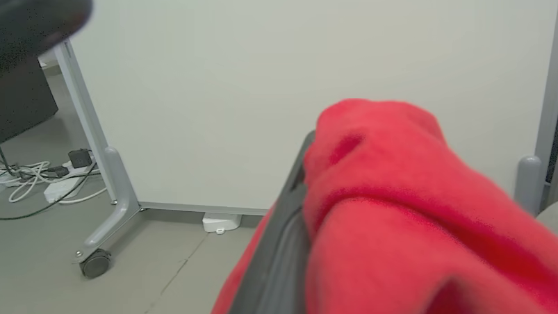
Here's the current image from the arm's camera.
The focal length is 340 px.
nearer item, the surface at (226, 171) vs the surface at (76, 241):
the surface at (226, 171)
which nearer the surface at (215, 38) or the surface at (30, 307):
the surface at (215, 38)
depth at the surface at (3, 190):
136.4 cm
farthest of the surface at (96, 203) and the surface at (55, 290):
the surface at (96, 203)
